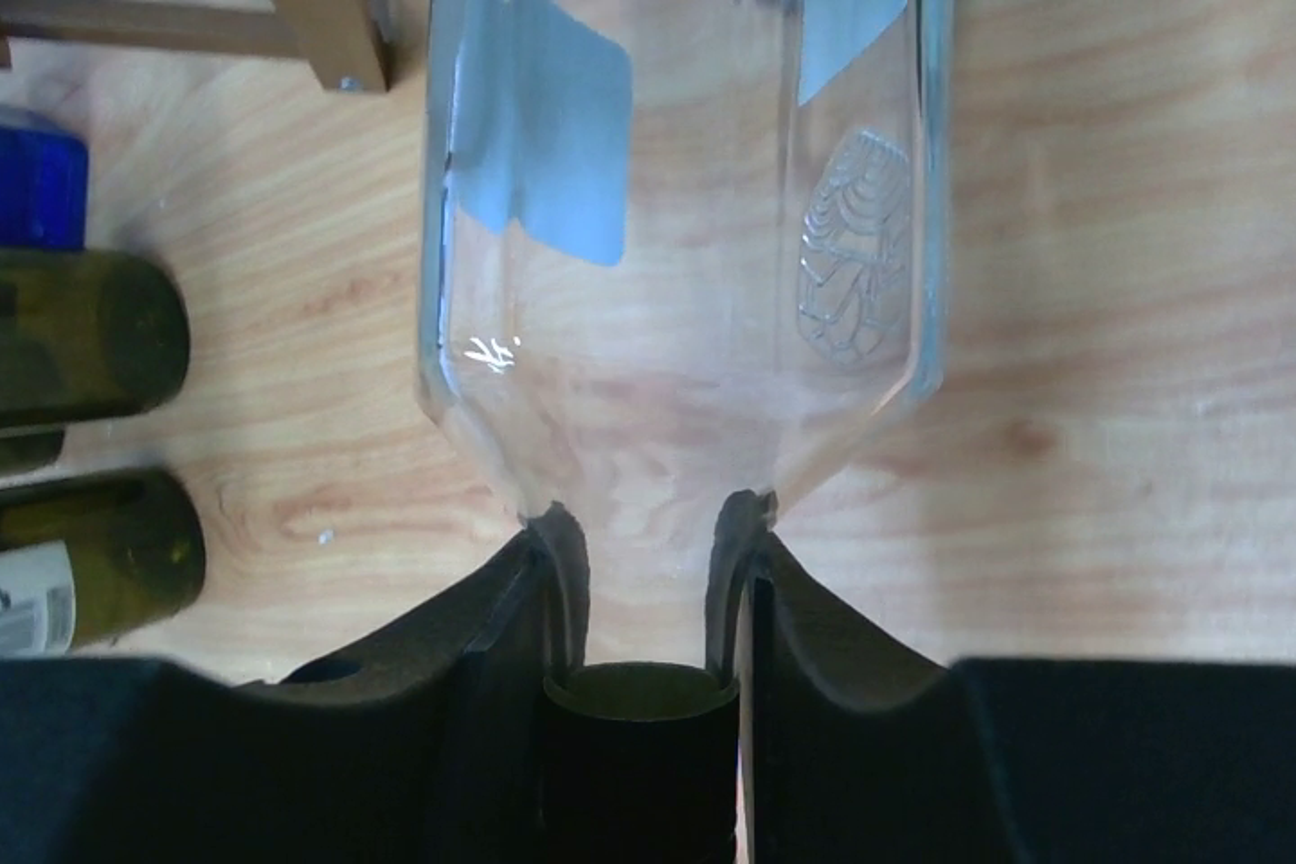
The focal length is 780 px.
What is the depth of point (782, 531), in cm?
20.9
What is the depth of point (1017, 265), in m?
0.171
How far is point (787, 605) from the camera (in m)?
0.095
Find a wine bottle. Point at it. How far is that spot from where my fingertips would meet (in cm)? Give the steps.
Where the fingertips would meet: pixel (652, 529), depth ≈ 14.9 cm
Wine bottle: pixel (58, 324), depth ≈ 28.9 cm
Ahead = object depth − fingertip depth = 28.9 − 14.9 = 14.0 cm
Right of the fingertips ≈ -23.0 cm
Down from the fingertips ≈ -5.8 cm
Distance = √(ahead² + right² + down²) = √(14.0² + (-23.0)² + (-5.8)²) = 27.5 cm
